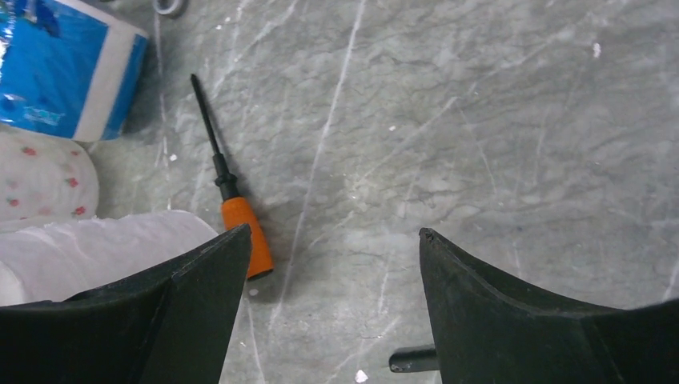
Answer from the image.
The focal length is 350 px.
Looking at the image, is the blue-wrapped paper roll at <71, 48> situated on the gripper's left or right?
left
gripper axis vs the orange screwdriver at <236, 211>: inside 0.05 m?
no
gap between jaw tips and the white paper towel roll at <64, 258>? (in metres)
0.119
